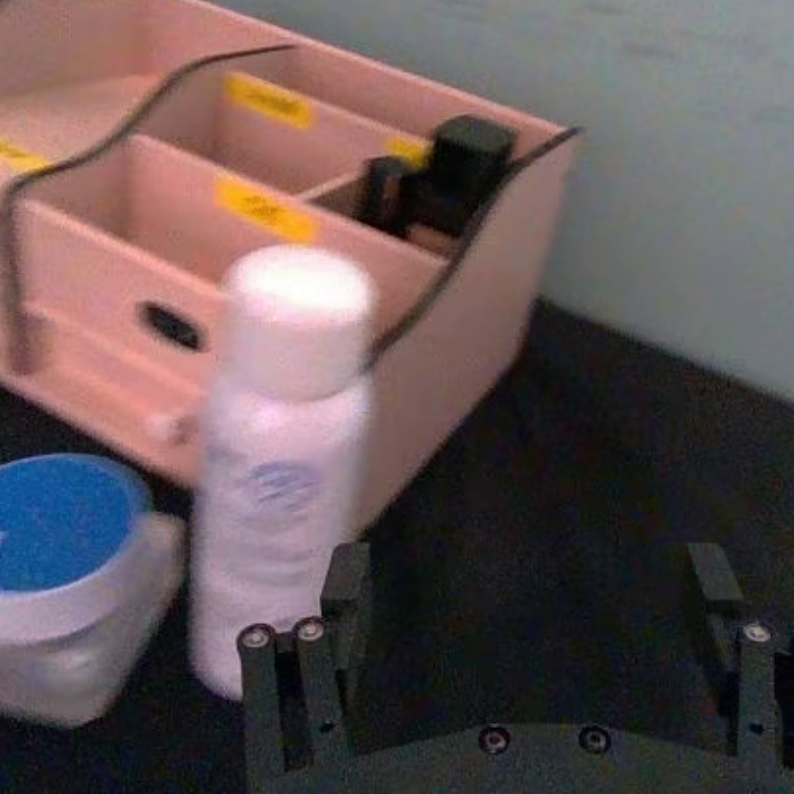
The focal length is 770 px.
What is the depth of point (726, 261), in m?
0.470
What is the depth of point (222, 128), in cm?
38.7
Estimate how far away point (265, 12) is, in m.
0.523
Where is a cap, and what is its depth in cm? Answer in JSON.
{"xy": [302, 302], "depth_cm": 18.1}
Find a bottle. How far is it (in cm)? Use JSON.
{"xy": [285, 426], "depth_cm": 19.0}
